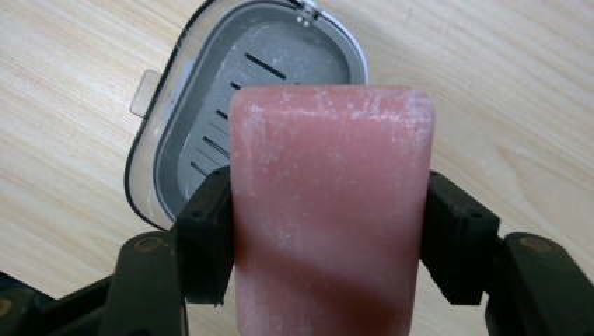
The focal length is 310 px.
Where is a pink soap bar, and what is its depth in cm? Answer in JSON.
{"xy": [331, 143], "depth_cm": 7.1}
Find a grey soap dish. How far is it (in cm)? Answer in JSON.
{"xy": [254, 42], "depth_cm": 15.1}
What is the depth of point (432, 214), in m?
0.08
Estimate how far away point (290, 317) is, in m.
0.08
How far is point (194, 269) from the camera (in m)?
0.07
